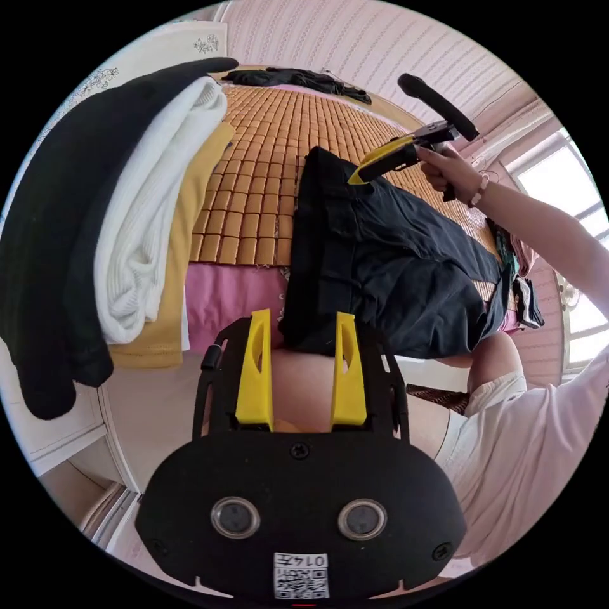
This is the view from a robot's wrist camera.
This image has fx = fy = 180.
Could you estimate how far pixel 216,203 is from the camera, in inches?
~9.4 inches
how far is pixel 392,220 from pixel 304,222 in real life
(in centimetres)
~19.1 centimetres
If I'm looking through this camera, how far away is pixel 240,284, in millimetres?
~234 millimetres
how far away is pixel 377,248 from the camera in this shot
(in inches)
~11.2 inches
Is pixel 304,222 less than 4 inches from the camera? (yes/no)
no
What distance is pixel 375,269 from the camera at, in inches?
~11.0 inches
